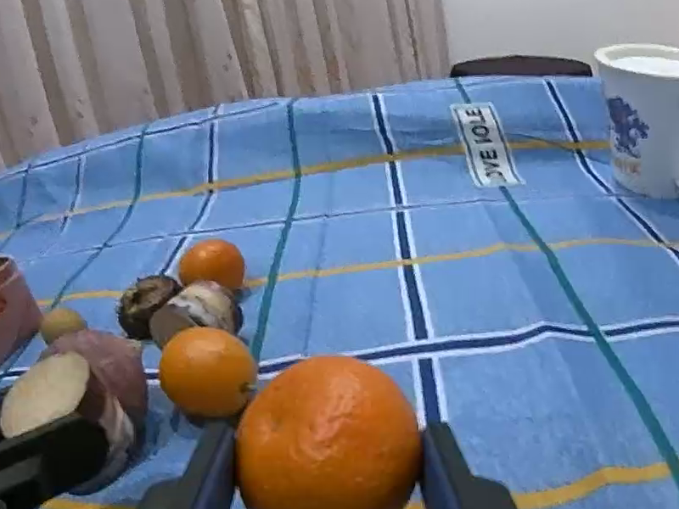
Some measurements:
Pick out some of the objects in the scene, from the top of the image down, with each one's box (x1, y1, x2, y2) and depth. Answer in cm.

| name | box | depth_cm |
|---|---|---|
| cut taro root | [149, 280, 243, 350] | 22.5 |
| small yellow fruit | [40, 306, 87, 344] | 25.7 |

